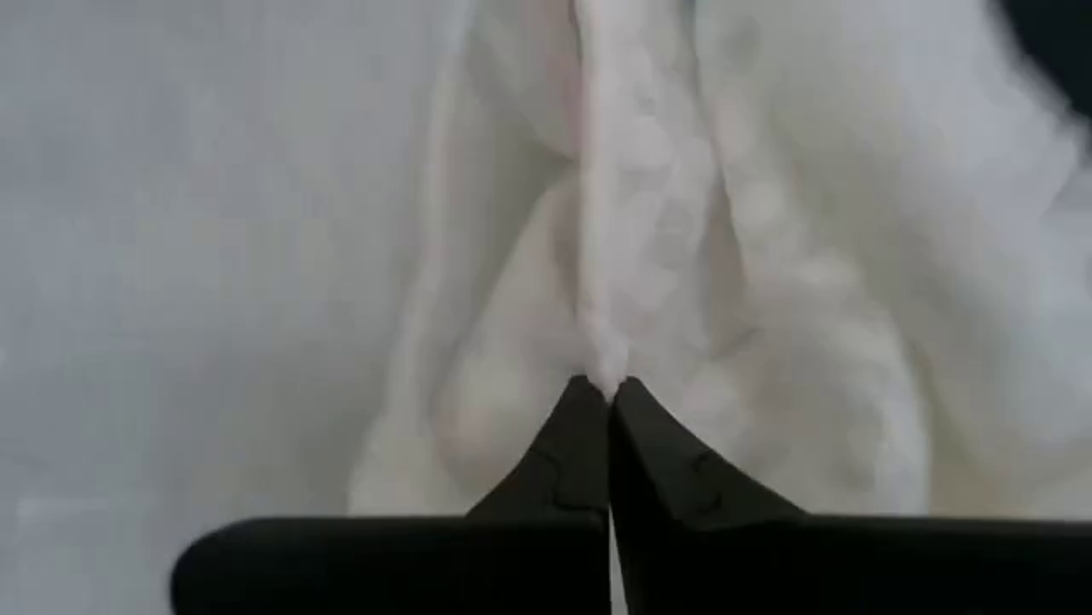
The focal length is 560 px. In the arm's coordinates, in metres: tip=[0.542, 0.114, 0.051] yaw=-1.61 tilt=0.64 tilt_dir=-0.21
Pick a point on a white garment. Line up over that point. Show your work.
White garment: at (756, 216)
Going straight down, the gripper lands at: (576, 415)
Offset right in the picture ≈ 0.052 m
Offset up in the picture ≈ 0.057 m
Picture right, in the arm's axes = (cos(yaw), sin(yaw)) = (cos(-1.61), sin(-1.61)) = (-0.039, -0.999)
Picture up, in the arm's axes = (-sin(yaw), cos(yaw)) = (0.999, -0.039)
Move = offset right × picture right + offset up × picture up = 0.052 × (-0.039, -0.999) + 0.057 × (0.999, -0.039) = (0.055, -0.054) m
Goal = tip + move = (0.542, 0.114) + (0.055, -0.054) = (0.597, 0.060) m
Distance to move = √(0.055² + (-0.054)²) = 0.077 m
Lined up to begin with (within 0.02 m)? 0.077 ≥ 0.02, so no
